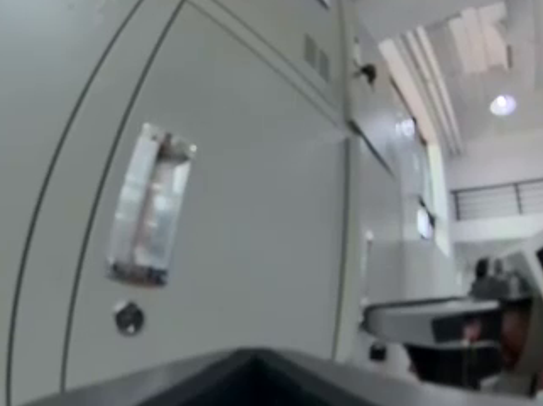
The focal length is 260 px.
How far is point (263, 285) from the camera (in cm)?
23.4
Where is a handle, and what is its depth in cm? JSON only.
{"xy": [158, 173], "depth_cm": 17.6}
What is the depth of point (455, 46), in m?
3.30
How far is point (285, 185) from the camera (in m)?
0.27
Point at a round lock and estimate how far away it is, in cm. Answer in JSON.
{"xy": [127, 315], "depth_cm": 15.3}
